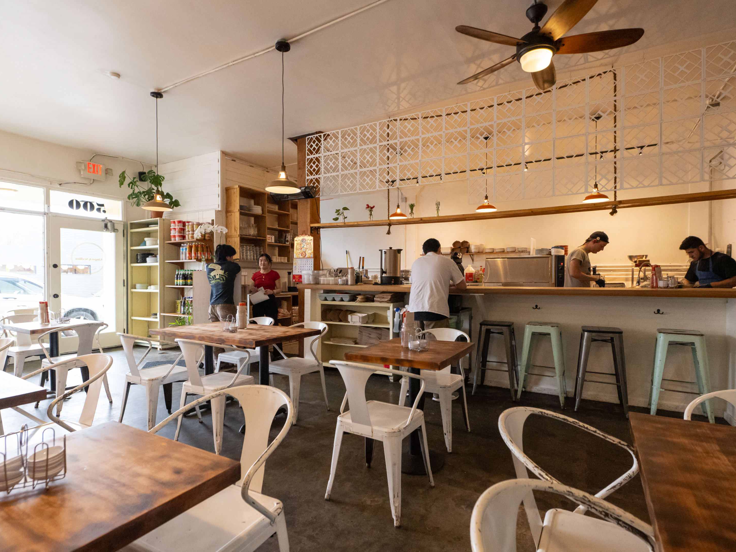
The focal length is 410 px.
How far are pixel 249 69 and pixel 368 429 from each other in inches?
154

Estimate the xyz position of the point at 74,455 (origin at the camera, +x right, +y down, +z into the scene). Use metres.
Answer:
(-0.91, 0.56, 1.27)

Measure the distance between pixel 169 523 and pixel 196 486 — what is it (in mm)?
591

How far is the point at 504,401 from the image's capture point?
4.30 m

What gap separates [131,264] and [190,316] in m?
1.81

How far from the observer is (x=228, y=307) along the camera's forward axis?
17.0ft

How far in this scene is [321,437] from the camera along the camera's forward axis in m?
3.38

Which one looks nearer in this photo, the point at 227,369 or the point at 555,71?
the point at 555,71

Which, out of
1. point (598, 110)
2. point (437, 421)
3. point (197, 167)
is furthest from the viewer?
point (197, 167)

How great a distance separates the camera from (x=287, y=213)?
8.60 m

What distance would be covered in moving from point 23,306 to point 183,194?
305 centimetres

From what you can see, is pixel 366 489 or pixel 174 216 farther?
pixel 174 216

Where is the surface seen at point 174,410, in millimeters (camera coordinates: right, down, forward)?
(-1979, 1377, 4192)

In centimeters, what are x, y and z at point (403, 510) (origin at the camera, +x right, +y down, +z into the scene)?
(20, 136, 237)

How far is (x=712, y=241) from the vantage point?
6.94 meters

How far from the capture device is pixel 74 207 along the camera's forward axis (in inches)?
273

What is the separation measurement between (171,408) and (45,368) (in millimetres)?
1518

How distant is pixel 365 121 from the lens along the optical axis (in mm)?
6125

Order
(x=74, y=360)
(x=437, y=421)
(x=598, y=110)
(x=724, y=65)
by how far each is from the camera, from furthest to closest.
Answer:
(x=598, y=110) > (x=724, y=65) > (x=437, y=421) > (x=74, y=360)

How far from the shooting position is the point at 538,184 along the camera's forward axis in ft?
26.7

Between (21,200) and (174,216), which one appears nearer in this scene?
(21,200)

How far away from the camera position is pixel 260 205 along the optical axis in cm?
796

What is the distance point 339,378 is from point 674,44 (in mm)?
5221
